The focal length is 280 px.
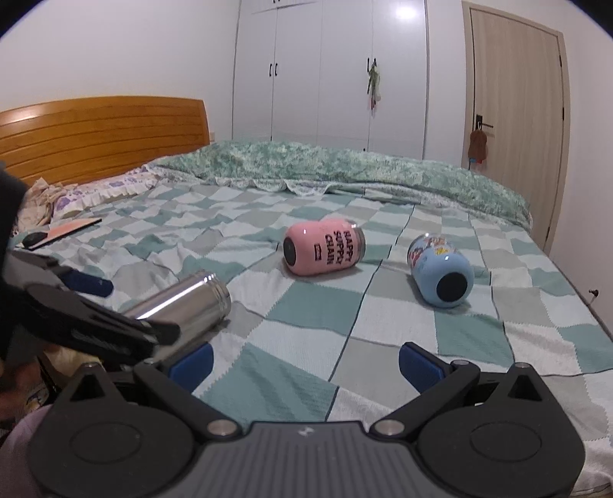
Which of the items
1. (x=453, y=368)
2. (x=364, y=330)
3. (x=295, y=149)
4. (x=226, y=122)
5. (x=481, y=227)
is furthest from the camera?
(x=226, y=122)

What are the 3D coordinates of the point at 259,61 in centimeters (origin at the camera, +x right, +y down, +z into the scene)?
(-41.3, -190.8, 195.6)

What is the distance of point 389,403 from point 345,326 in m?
0.12

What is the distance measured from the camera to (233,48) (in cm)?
195.2

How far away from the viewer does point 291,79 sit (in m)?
1.95

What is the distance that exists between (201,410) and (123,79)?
2047mm

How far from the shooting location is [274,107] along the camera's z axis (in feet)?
6.92

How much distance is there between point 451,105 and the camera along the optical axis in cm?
158.7

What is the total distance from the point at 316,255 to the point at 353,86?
80.04 inches

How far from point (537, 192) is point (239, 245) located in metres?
2.21

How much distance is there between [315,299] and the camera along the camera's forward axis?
0.37 m

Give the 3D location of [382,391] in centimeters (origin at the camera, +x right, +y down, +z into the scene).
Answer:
(6.5, 9.8, 22.5)

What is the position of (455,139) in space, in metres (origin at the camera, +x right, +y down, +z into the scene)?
(1.078, -1.004, 1.683)

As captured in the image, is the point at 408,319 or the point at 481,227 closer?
the point at 408,319

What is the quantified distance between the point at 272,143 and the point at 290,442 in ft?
4.68

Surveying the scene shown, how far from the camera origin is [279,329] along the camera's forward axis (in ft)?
1.00

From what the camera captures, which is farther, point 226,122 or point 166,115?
point 226,122

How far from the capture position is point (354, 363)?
0.26m

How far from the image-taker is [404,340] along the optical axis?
291 millimetres

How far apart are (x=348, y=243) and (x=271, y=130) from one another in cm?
219.0

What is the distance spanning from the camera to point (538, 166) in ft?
4.81

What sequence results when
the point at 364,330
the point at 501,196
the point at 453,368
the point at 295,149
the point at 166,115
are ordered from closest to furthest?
1. the point at 453,368
2. the point at 364,330
3. the point at 501,196
4. the point at 295,149
5. the point at 166,115

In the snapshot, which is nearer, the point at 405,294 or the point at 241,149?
the point at 405,294
